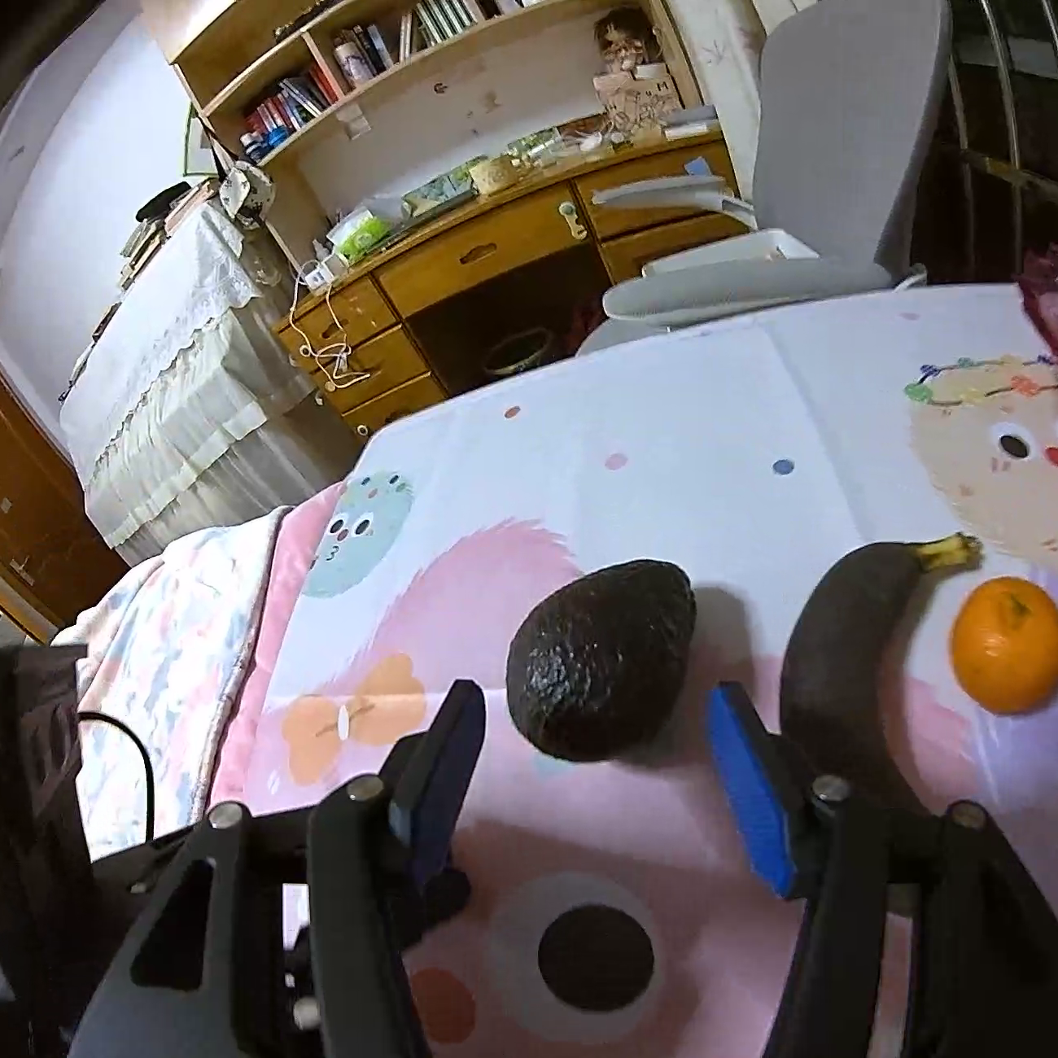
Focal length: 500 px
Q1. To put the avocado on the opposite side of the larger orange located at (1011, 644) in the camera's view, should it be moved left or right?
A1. Right

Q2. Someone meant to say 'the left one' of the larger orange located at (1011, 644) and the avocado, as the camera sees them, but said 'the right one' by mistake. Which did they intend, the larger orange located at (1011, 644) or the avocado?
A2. The avocado

